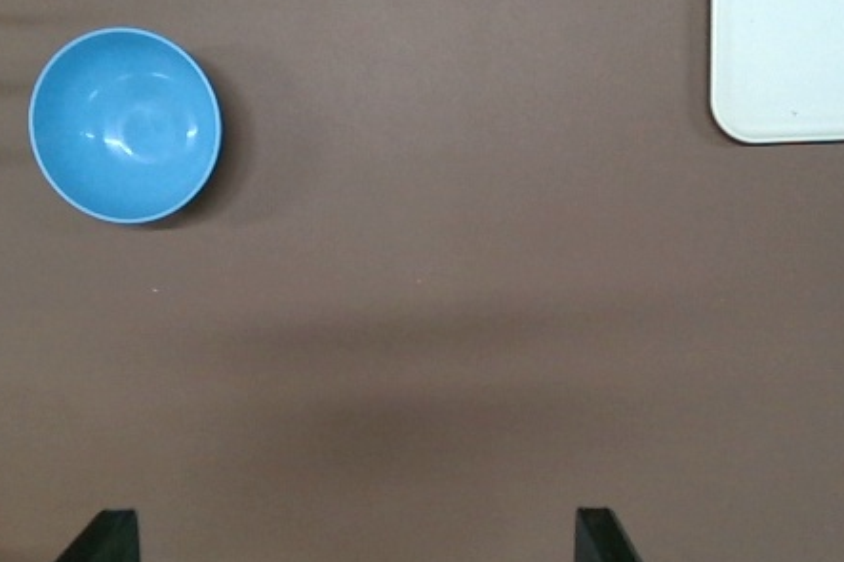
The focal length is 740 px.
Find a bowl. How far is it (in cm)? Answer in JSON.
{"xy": [122, 113], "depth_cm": 54.5}
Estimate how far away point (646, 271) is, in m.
0.563
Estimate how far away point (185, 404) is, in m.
0.582
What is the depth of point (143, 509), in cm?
59.2
